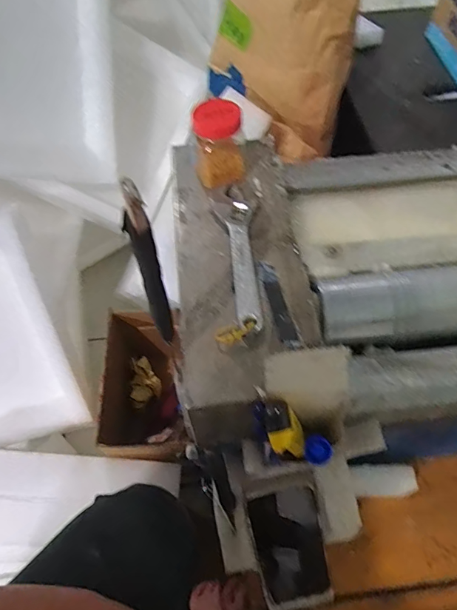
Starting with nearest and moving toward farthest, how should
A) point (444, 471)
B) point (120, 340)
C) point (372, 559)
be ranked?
point (372, 559) → point (444, 471) → point (120, 340)

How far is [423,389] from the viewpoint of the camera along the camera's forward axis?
1.378ft

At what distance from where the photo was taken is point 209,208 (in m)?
0.49

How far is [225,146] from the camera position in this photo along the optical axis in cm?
48.4

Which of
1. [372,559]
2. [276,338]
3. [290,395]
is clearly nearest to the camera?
[290,395]

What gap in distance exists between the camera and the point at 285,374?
0.34 metres

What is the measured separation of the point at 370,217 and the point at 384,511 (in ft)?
1.29

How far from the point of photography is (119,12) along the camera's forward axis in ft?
3.52

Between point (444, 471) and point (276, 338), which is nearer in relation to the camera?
point (276, 338)

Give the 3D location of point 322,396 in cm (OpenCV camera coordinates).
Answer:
(7.8, 7.6, 35.0)

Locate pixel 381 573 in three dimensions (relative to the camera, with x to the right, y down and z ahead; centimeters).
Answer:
(19.9, 34.7, 53.5)

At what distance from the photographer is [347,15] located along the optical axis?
95.1cm

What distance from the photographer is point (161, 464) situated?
2.526 feet

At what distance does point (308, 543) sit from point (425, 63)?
3.471ft

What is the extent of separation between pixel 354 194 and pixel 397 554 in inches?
18.59

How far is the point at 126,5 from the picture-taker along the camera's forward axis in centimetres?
107.5

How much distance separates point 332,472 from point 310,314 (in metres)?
0.17

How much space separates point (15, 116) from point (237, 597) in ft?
3.16

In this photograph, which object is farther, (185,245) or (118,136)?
(118,136)

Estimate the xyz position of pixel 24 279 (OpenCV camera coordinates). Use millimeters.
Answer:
(-373, -44, 791)

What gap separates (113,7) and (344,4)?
1.721ft

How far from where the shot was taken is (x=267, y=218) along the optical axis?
0.48 metres

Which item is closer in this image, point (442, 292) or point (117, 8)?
point (442, 292)
